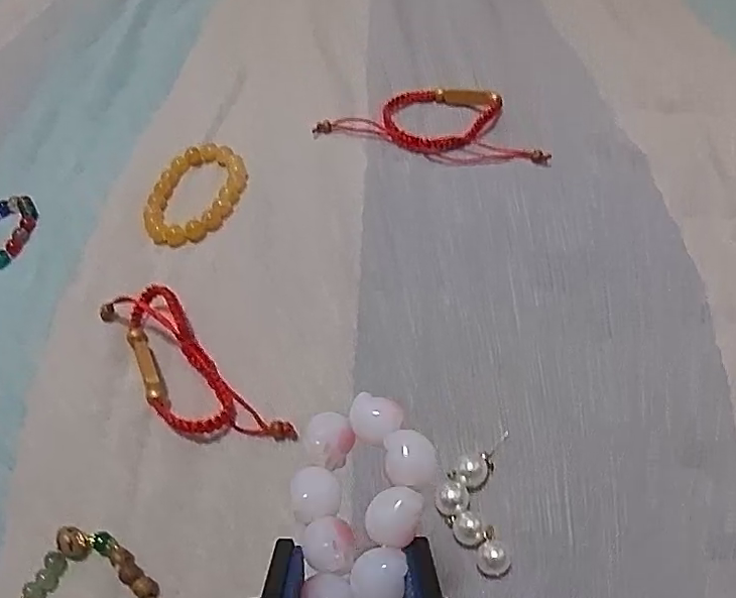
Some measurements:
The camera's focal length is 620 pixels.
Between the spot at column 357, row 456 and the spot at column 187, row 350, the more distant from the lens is the spot at column 187, row 350.
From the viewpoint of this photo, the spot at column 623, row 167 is 30 cm away.
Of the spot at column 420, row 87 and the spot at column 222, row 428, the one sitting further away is the spot at column 420, row 87.
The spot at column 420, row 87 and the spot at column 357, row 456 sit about 30 cm from each other.
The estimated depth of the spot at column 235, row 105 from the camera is 39 cm.
